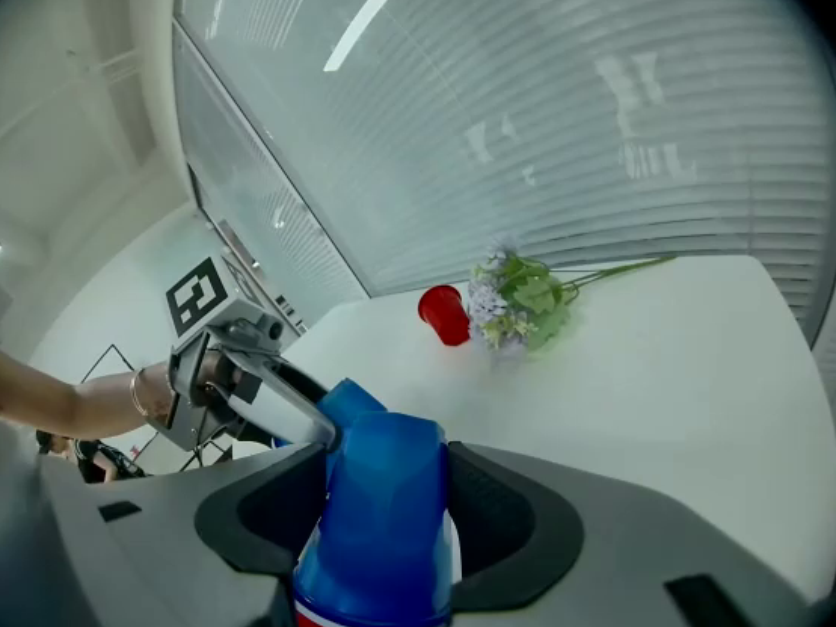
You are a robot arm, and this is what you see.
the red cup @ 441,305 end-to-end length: 0.092 m.
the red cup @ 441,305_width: 0.052 m.
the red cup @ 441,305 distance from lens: 0.321 m.
